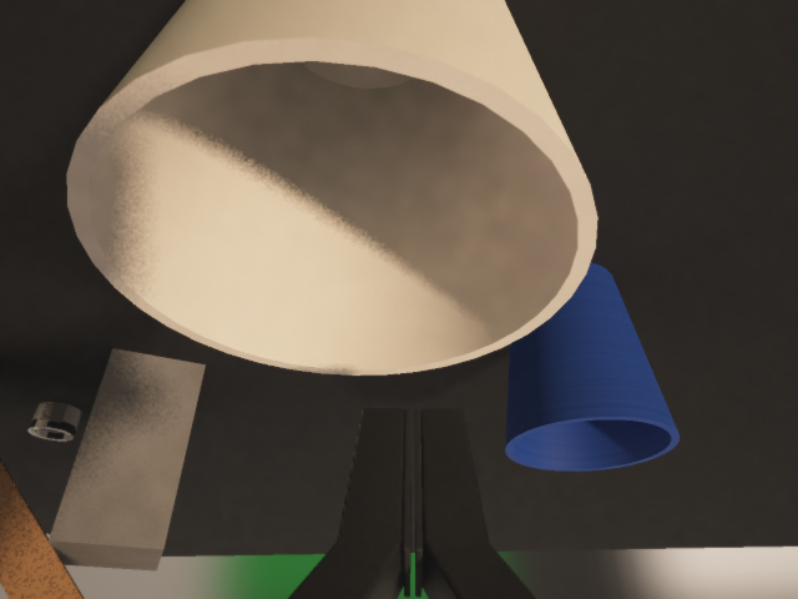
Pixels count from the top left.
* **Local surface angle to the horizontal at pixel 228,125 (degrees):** 82°
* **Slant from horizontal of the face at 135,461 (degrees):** 90°
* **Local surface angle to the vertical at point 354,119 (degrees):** 8°
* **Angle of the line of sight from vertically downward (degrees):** 57°
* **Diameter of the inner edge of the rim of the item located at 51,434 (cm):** 2 cm
